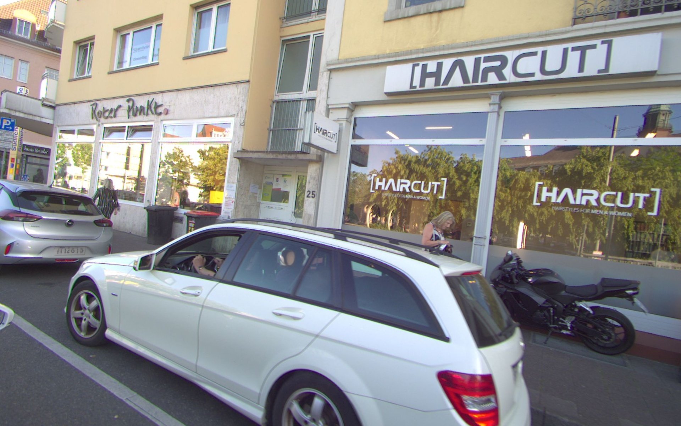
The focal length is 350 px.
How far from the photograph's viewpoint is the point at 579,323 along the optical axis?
4643 mm

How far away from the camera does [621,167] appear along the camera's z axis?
29.7ft

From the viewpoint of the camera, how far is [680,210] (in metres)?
8.27

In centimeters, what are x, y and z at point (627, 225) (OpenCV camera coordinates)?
(722, 8, 884)

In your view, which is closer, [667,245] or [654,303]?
[654,303]

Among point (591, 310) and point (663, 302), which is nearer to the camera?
point (591, 310)

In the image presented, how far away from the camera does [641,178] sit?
8.83 meters

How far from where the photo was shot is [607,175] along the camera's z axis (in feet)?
30.1

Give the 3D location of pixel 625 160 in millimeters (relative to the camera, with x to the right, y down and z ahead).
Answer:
(7249, -1511, 8955)

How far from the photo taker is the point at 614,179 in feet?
29.9

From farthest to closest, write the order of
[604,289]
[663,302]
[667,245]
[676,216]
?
[676,216]
[667,245]
[663,302]
[604,289]

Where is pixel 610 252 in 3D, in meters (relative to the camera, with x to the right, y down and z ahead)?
(6.94, 0.76, 9.06)

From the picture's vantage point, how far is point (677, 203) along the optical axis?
8.47 metres

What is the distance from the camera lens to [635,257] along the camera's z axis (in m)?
8.63

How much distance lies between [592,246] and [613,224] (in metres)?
0.72

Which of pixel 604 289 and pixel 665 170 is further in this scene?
pixel 665 170

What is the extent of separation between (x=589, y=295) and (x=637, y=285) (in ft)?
1.71

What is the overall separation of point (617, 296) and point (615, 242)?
5928mm

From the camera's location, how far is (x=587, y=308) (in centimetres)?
456

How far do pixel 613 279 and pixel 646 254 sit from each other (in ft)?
19.0

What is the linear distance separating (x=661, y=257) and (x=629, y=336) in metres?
5.10

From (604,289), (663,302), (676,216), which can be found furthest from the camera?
(676,216)

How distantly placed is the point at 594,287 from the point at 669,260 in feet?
16.9
